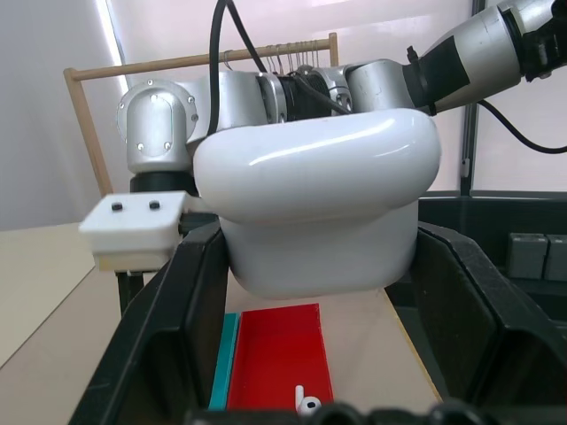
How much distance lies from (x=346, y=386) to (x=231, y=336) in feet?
0.321

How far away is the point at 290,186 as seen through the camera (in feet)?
0.233

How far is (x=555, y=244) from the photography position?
88.4 centimetres

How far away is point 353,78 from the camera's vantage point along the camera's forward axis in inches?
12.10

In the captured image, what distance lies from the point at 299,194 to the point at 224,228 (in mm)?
26

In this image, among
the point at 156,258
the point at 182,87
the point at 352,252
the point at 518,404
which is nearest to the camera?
the point at 518,404

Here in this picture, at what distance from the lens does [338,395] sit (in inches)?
9.93

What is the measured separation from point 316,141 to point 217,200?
0.079ft

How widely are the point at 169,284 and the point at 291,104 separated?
244 mm

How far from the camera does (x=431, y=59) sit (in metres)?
0.300

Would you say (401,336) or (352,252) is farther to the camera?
(401,336)

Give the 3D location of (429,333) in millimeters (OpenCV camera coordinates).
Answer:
(35, 28, 83)

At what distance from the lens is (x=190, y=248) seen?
0.268ft

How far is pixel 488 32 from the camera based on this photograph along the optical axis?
0.272 m

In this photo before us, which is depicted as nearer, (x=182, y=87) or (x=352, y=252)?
(x=352, y=252)

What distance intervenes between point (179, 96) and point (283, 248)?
20.1 centimetres

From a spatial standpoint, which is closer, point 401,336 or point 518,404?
point 518,404

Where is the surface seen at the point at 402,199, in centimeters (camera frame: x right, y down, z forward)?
(2.5, -0.3, 7.4)

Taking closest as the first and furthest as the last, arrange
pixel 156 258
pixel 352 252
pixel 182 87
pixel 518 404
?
pixel 518 404 < pixel 352 252 < pixel 156 258 < pixel 182 87

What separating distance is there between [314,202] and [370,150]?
0.050 ft

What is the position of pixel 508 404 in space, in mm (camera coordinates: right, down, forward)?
(41, 34, 62)

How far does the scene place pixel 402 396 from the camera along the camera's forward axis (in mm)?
248

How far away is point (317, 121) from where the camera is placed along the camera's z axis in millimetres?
77
